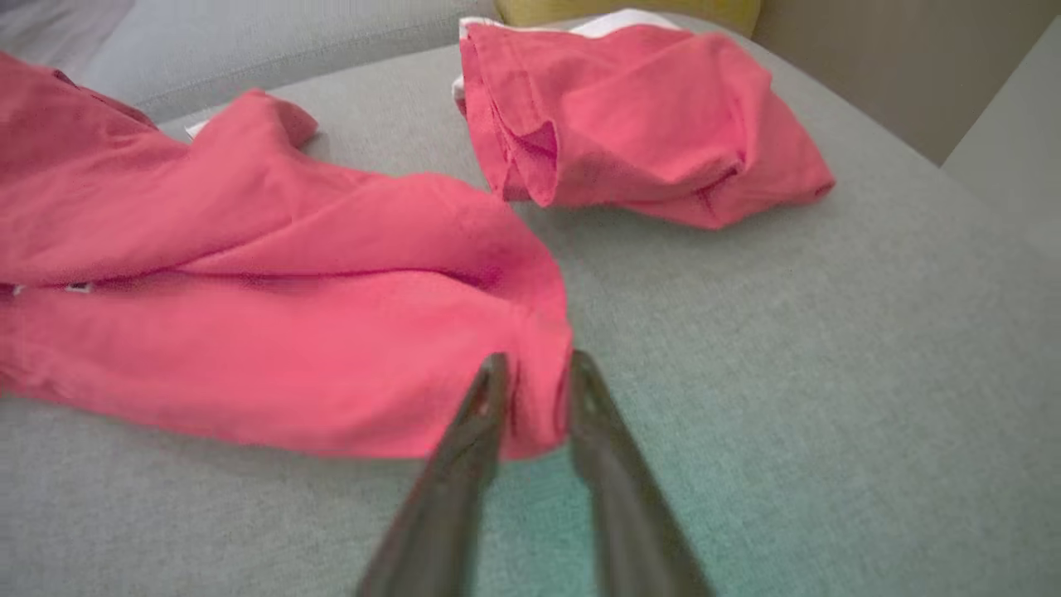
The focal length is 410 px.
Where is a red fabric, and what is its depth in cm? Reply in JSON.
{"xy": [635, 118], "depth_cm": 17.0}
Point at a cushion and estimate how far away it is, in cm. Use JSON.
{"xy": [823, 341], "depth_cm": 16.0}
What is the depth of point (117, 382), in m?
0.140
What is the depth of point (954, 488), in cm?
13.0
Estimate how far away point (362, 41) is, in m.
0.460
